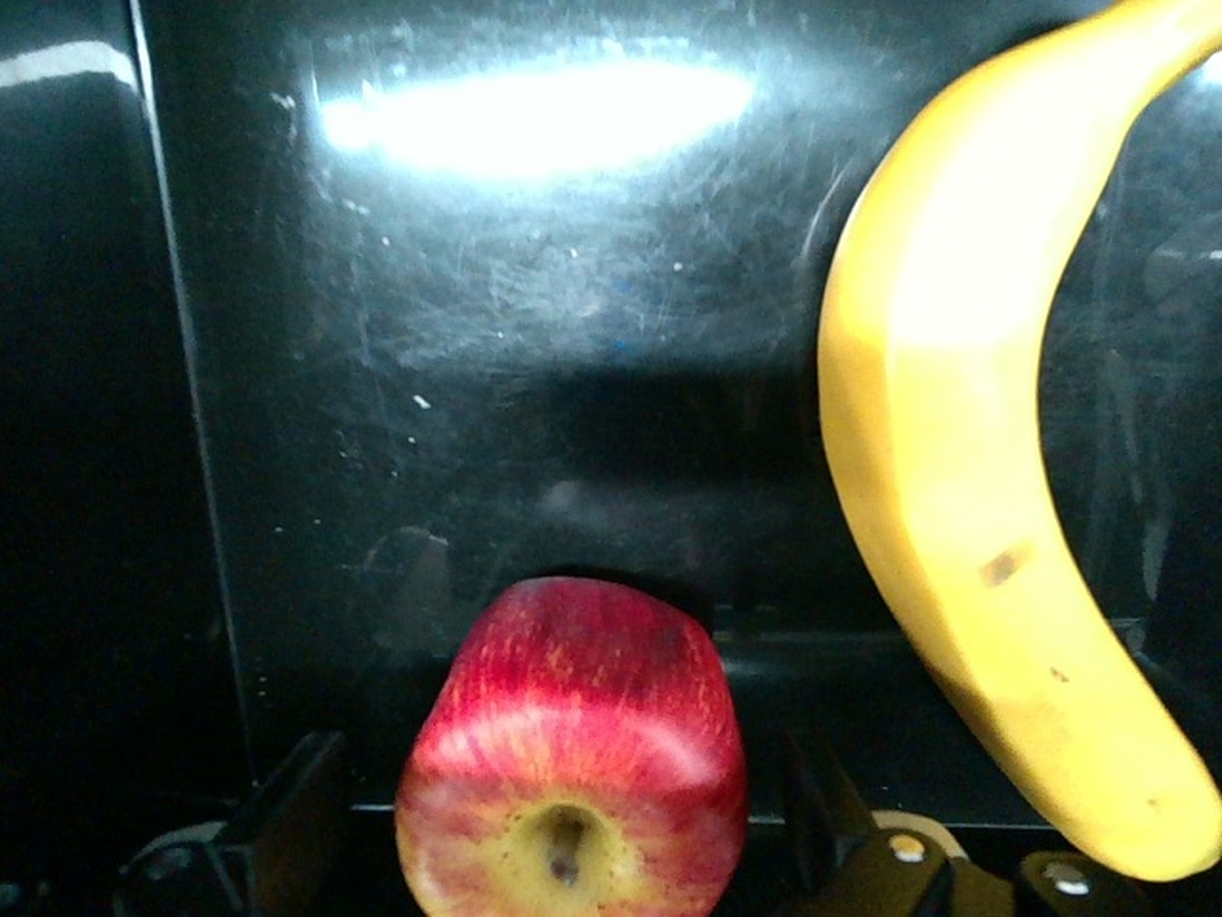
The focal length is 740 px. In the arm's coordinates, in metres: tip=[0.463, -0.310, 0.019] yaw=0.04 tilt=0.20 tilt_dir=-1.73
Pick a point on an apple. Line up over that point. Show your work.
Apple: pixel (571, 738)
Spot straight below the gripper: (570, 746)
Offset right in the image ≈ 0.005 m
Offset up in the image ≈ 0.027 m
Image right, in the arm's axes = (cos(yaw), sin(yaw)) = (cos(0.04), sin(0.04)) = (0.999, 0.040)
Image up, in the arm's axes = (-sin(yaw), cos(yaw)) = (-0.040, 0.999)
Move = offset right × image right + offset up × image up = 0.005 × (0.999, 0.040) + 0.027 × (-0.040, 0.999) = (0.004, 0.027) m
Goal = tip + move = (0.463, -0.310) + (0.004, 0.027) = (0.467, -0.283) m
Distance to move = √(0.004² + 0.027²) = 0.027 m
Lined up before the move (within 0.02 m)? 0.027 ≥ 0.02, so no
